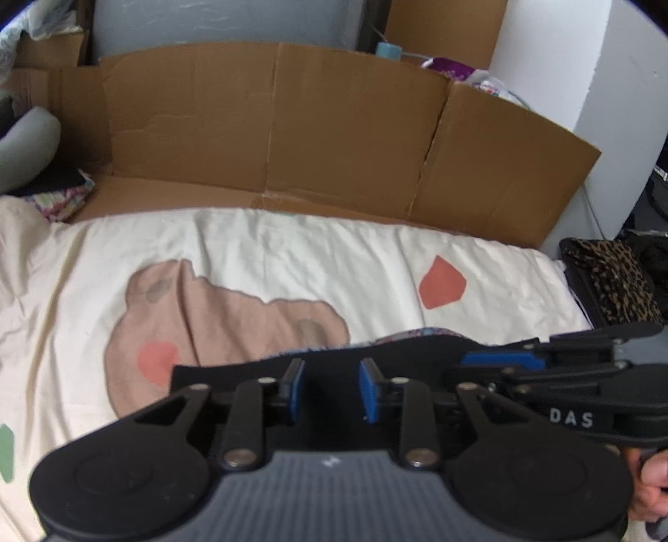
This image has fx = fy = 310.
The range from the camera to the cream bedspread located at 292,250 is 12.4 in.
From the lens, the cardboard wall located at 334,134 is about 14.0 in away.
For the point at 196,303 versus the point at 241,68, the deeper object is the point at 241,68.
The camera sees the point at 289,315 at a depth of 10.2 in.
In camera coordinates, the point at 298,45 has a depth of 11.0 in.
